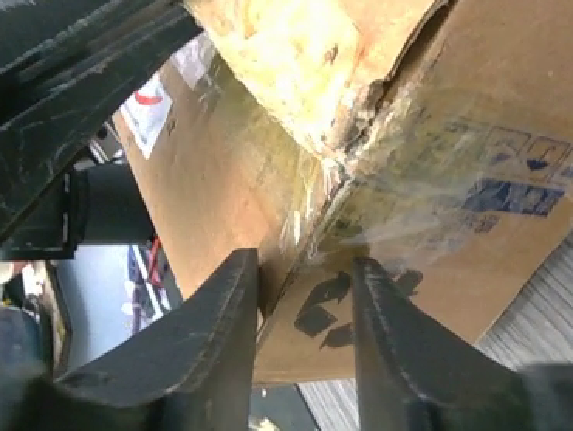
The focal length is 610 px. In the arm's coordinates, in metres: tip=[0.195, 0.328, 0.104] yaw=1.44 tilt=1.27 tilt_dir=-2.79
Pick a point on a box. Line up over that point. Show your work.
Box: at (473, 19)
Where the gripper would land: (535, 274)
Gap right in the image ≈ 0.058 m (measured in the arm's xy plane; from this camera angle, the point appears left of the landing spot)
Gap up in the image ≈ 0.043 m
Image right, in the arm's axes = (cos(yaw), sin(yaw)) = (cos(1.44), sin(1.44)) = (0.130, 0.991)
Image up, in the arm's axes = (-sin(yaw), cos(yaw)) = (-0.991, 0.130)
Move = gap right * image right + gap up * image up = 0.058 * (0.130, 0.991) + 0.043 * (-0.991, 0.130) = (-0.035, 0.063) m
Target = tip + move = (0.195, 0.328) + (-0.035, 0.063) = (0.160, 0.391) m
Length of the move = sqrt((-0.035)^2 + 0.063^2) = 0.072 m
Lined up before the move (within 0.02 m)? 0.072 >= 0.02, so no
